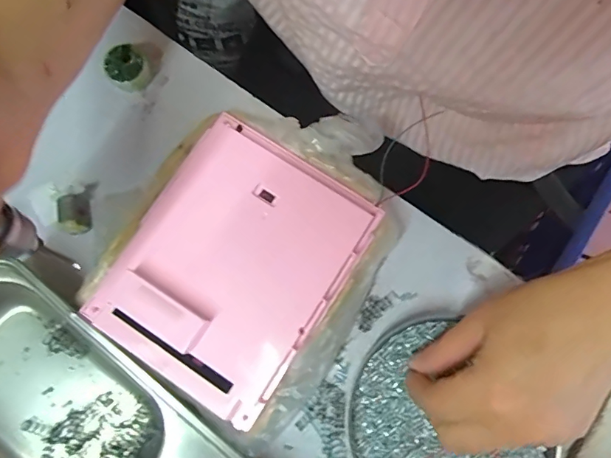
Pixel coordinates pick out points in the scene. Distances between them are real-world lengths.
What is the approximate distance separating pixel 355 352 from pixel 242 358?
9.3cm

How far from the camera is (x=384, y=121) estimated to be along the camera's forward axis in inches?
14.78

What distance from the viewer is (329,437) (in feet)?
1.02

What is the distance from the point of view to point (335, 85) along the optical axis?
1.110 ft

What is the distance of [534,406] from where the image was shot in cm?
23.0

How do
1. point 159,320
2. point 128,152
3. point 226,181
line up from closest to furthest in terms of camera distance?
1. point 159,320
2. point 226,181
3. point 128,152

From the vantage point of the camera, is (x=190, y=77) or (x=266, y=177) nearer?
(x=266, y=177)

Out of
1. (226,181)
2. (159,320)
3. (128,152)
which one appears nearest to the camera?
(159,320)

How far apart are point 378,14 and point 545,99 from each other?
0.11m

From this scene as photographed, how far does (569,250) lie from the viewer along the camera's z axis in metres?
0.61

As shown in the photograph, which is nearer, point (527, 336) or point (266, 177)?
point (527, 336)

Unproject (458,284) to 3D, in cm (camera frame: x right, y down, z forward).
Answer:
(11.3, 4.1, 33.8)

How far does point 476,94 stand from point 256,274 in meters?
0.17

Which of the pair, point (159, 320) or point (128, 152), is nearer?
point (159, 320)

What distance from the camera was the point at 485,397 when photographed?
23.3 centimetres

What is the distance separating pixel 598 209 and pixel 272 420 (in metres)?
0.54

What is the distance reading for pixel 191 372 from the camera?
10.59 inches

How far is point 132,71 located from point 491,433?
34.0cm

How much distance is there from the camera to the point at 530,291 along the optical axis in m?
0.25

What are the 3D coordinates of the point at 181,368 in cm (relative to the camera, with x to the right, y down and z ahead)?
(-7.4, 8.3, 27.0)

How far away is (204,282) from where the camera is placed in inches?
10.94

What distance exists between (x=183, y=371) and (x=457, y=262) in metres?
0.21

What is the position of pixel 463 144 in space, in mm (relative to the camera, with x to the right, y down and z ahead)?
(123, -66, 357)
